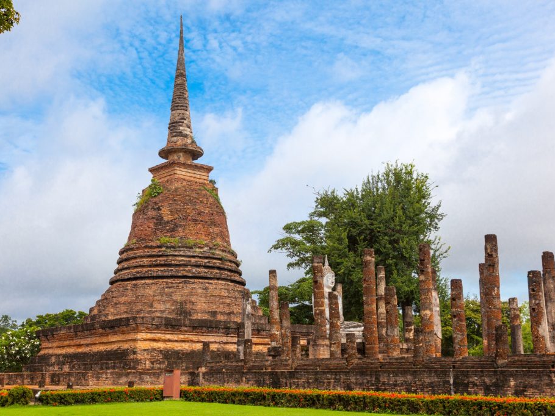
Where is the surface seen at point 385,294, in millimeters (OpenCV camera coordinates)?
(3883, 3127, 23107)

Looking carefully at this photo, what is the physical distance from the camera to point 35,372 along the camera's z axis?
1001 inches

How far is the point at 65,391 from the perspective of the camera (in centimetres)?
1793

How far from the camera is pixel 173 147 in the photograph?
101 ft

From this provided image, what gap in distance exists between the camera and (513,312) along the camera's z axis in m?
24.1

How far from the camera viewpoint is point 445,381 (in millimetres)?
15983

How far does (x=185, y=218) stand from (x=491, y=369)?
17.3 m

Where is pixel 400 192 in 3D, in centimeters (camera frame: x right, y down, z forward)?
(697, -88, 3633)

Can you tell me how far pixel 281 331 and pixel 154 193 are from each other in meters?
10.5

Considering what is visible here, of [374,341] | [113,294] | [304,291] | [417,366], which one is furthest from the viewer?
[304,291]

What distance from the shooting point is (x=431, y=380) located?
53.2ft

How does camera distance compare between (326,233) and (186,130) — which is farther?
(326,233)

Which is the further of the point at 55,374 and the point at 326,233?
the point at 326,233

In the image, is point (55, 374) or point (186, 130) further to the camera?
point (186, 130)

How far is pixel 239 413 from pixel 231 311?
43.4 ft

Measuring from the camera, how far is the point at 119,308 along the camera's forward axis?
2772cm

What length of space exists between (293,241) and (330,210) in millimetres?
3678

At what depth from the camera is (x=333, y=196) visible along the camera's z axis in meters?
38.8

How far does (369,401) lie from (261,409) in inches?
107

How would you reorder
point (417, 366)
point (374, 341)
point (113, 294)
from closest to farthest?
point (417, 366), point (374, 341), point (113, 294)

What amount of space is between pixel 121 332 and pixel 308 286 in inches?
597

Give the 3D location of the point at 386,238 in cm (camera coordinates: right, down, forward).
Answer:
(589, 163, 3464)

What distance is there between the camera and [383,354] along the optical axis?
79.6ft
